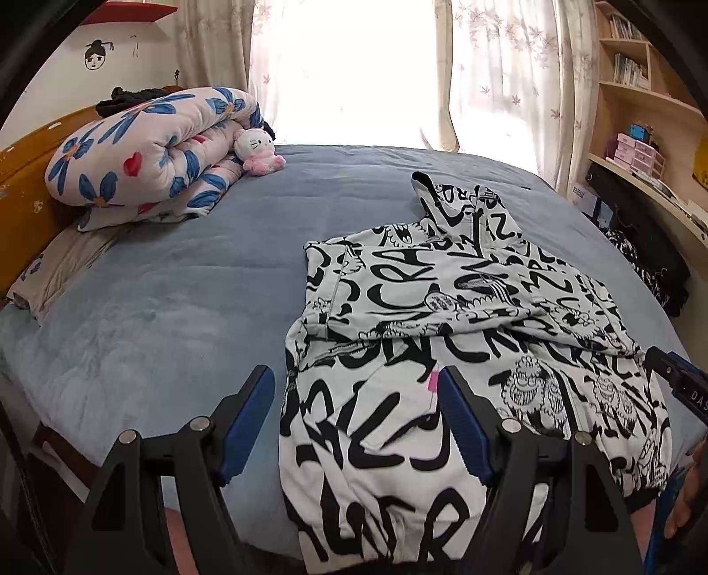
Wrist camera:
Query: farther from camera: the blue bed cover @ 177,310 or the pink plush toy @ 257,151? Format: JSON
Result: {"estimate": "pink plush toy"}
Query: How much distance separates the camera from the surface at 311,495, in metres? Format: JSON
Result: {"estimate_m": 0.183}
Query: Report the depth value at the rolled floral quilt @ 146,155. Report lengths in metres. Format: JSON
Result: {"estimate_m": 0.434}
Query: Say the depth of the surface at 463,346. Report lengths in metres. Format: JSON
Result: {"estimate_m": 0.334}
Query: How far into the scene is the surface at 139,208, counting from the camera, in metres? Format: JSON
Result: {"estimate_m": 0.596}
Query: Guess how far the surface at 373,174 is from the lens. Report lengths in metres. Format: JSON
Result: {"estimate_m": 0.851}
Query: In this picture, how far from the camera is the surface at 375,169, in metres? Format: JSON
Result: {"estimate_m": 0.901}
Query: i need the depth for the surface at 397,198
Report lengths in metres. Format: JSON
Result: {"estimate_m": 0.723}
